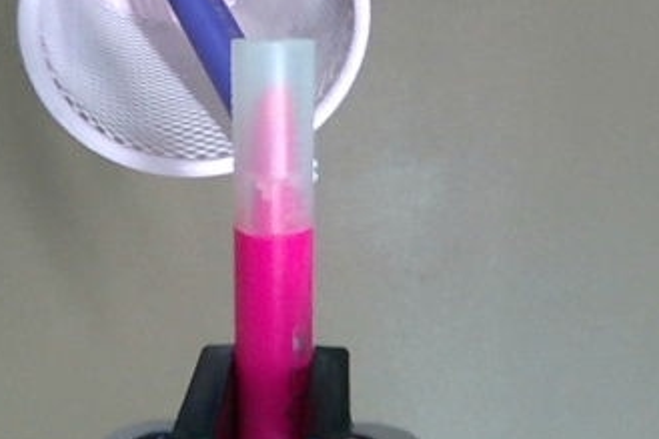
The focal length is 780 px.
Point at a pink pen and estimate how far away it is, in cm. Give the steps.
Pixel: (273, 75)
Endpoints: (237, 315), (311, 315)
Span in pixels = 311 - 237 = 74 px
Actual span ≈ 1.4 cm
Depth = focal length × actual span / span in pixels = 780 × 1.4 / 74 = 14.8 cm
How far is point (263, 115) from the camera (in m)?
0.144
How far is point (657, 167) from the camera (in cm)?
41.6
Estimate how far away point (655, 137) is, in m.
0.403
